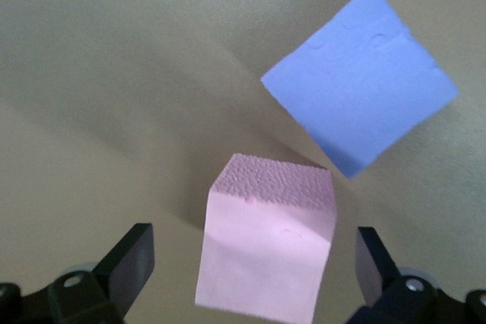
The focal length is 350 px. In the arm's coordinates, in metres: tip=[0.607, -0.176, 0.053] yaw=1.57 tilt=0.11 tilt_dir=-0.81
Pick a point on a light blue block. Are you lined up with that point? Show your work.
Light blue block: pixel (360, 83)
Spot straight below the gripper: (255, 244)
Offset right in the image ≈ 0.048 m
Offset up in the image ≈ 0.076 m
Image right, in the arm's axes = (cos(yaw), sin(yaw)) = (cos(1.57), sin(1.57)) = (0.001, 1.000)
Image up, in the arm's axes = (-sin(yaw), cos(yaw)) = (-1.000, 0.001)
Move = offset right × image right + offset up × image up = 0.048 × (0.001, 1.000) + 0.076 × (-1.000, 0.001) = (-0.076, 0.048) m
Target = tip + move = (0.607, -0.176) + (-0.076, 0.048) = (0.531, -0.128) m
Length of the move = √((-0.076)² + 0.048²) = 0.090 m
Lined up (within 0.02 m)? 0.090 ≥ 0.02, so no
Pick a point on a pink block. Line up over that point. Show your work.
Pink block: pixel (271, 208)
Spot straight below the gripper: (255, 244)
Offset right in the image ≈ 0.009 m
Offset up in the image ≈ 0.020 m
Image right, in the arm's axes = (cos(yaw), sin(yaw)) = (cos(1.57), sin(1.57)) = (0.001, 1.000)
Image up, in the arm's axes = (-sin(yaw), cos(yaw)) = (-1.000, 0.001)
Move = offset right × image right + offset up × image up = 0.009 × (0.001, 1.000) + 0.020 × (-1.000, 0.001) = (-0.020, 0.009) m
Target = tip + move = (0.607, -0.176) + (-0.020, 0.009) = (0.587, -0.167) m
Length of the move = √((-0.020)² + 0.009²) = 0.022 m
Lined up before moving (within 0.02 m)? 0.022 ≥ 0.02, so no
